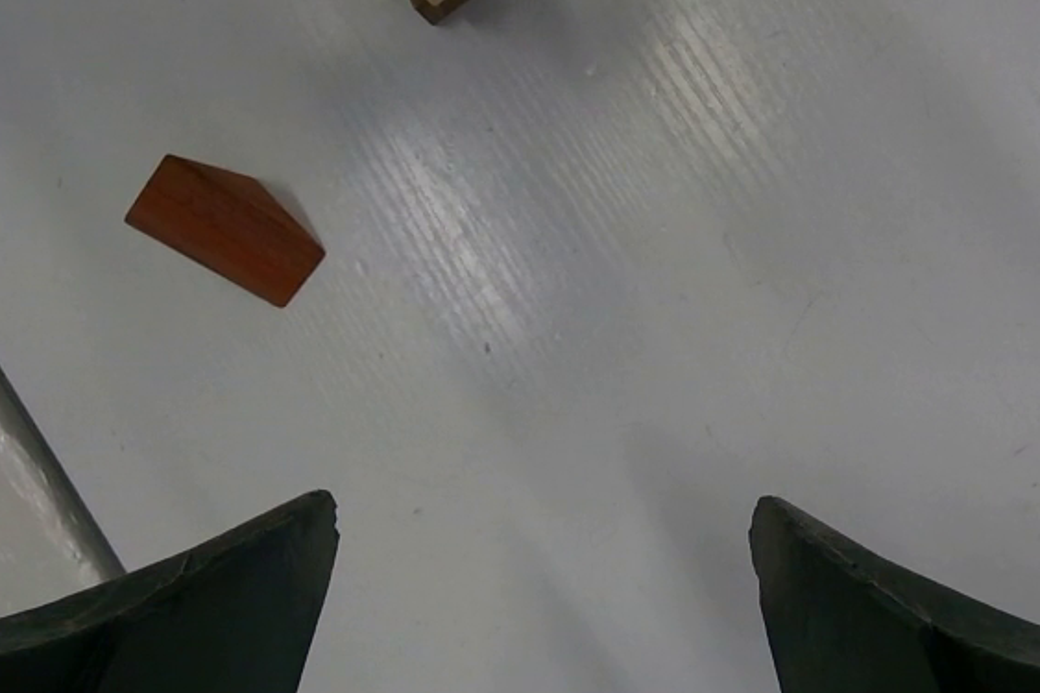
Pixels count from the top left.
How wide is the dark brown block near column 217, row 217 from the gripper's point of view?
1. 2.1 cm 2. 3.6 cm 3. 1.2 cm
2
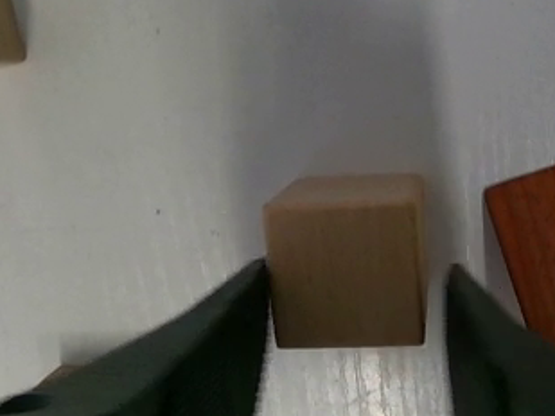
How wide is the small tan cube near column 342, row 234 from the gripper's point of view?
3.0 cm
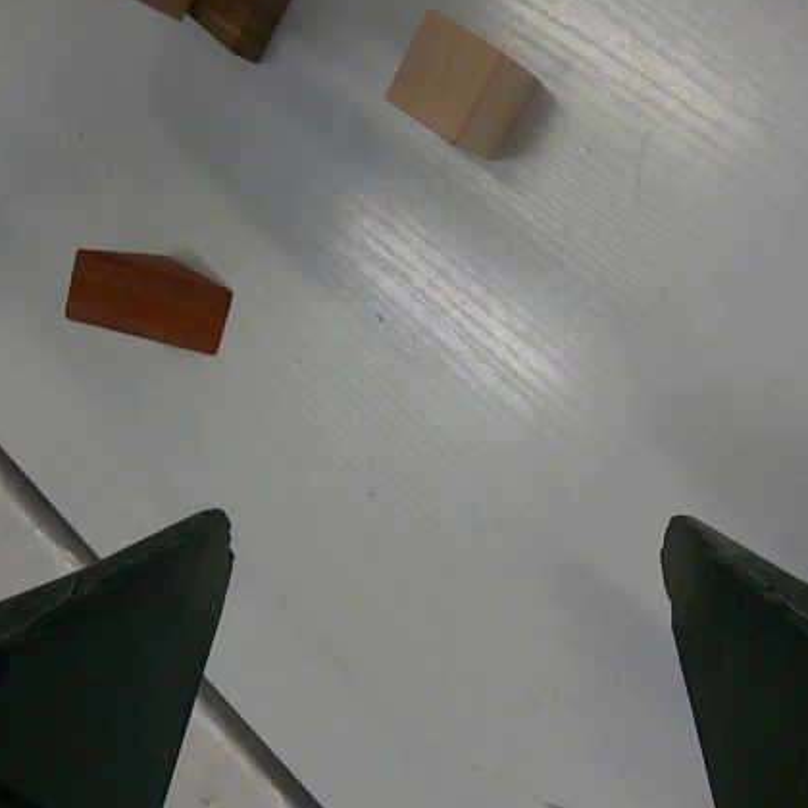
How wide is the small light tan cube near column 458, row 83 from the gripper's point of view?
1. 2.3 cm 2. 3.9 cm
2
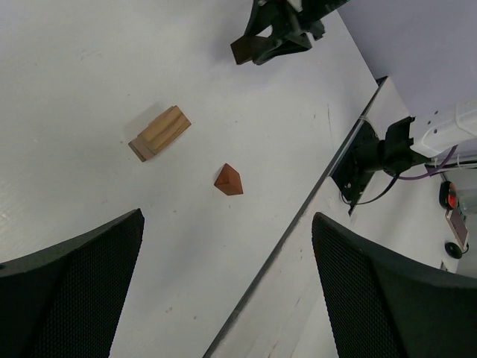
How wide is the small wooden block near column 227, row 183 from the gripper's point of view?
1. 4.4 cm 2. 1.1 cm 3. 1.8 cm 4. 2.8 cm
1
